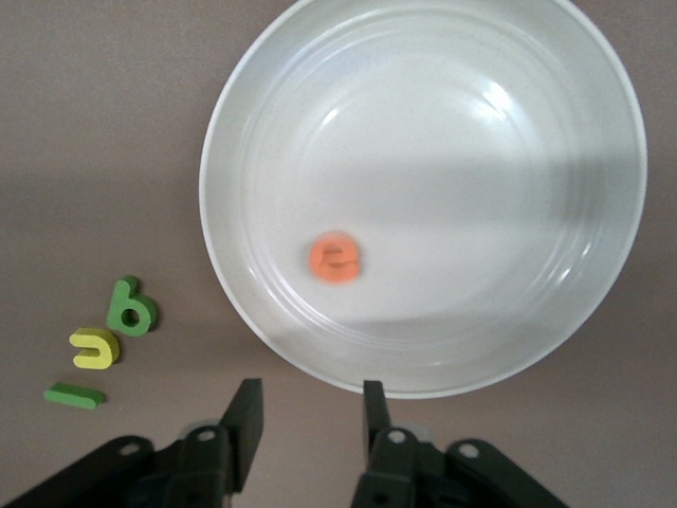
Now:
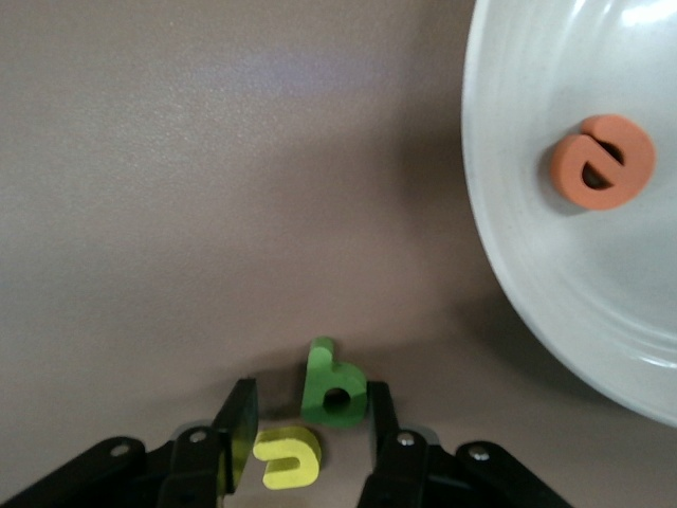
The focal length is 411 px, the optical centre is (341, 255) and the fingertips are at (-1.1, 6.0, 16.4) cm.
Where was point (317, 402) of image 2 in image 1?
[117, 316]
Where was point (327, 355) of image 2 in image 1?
[127, 286]
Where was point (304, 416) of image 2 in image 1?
[108, 323]
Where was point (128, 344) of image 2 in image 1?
out of view
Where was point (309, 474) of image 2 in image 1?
[105, 362]
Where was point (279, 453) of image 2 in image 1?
[87, 344]
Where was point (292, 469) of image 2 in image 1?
[94, 356]
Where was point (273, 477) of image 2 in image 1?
[80, 359]
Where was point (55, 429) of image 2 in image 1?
out of view
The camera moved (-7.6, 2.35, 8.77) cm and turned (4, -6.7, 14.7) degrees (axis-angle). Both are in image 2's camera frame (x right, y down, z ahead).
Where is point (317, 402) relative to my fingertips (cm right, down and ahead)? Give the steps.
Match in image 1: (117, 316)
Lens distortion: small
Without the rotation = (117, 316) rotated by (-4, 6.7, -14.7) degrees = (197, 389)
Disparity in x = 197 - 317 = -120 px
Pixels from centre = 197 - 341 = -144 px
Depth = (focal length · move right - pixels from centre · move ahead) / disparity = (411 · (-7.6) - (-144) · 8.77) / (-120) = (-3123.6 - (-1262.88)) / (-120) = -1860.72 / (-120) = 15.5 cm
Right of the camera = (x - centre x) · depth / focal length = (317 - 341) · 15.5 / 411 = -0.9 cm
Down from the camera = (y - centre y) · depth / focal length = (402 - 255) · 15.5 / 411 = 5.5 cm
From the fingertips = (right, down, depth) - fingertips = (-0.9, 5.5, 15.5) - (-1.1, 6.0, 16.4) = (0.2, -0.5, -0.9) cm
Is that point where the fingertips would close? yes
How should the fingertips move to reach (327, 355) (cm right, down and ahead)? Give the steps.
Match in image 1: (127, 286)
Lens distortion: small
Without the rotation = (127, 286) rotated by (-4, 6.7, -14.7) degrees = (200, 358)
Disparity in x = 200 - 327 = -127 px
Pixels from centre = 200 - 341 = -141 px
Depth = (focal length · move right - pixels from centre · move ahead) / disparity = (411 · (-7.6) - (-141) · 8.77) / (-127) = (-3123.6 - (-1236.57)) / (-127) = -1887.03 / (-127) = 14.9 cm
Right of the camera = (x - centre x) · depth / focal length = (327 - 341) · 14.9 / 411 = -0.5 cm
Down from the camera = (y - centre y) · depth / focal length = (355 - 255) · 14.9 / 411 = 3.6 cm
From the fingertips = (right, down, depth) - fingertips = (-0.5, 3.6, 14.9) - (-1.1, 6.0, 16.4) = (0.6, -2.4, -1.5) cm
Is that point where the fingertips would close? no
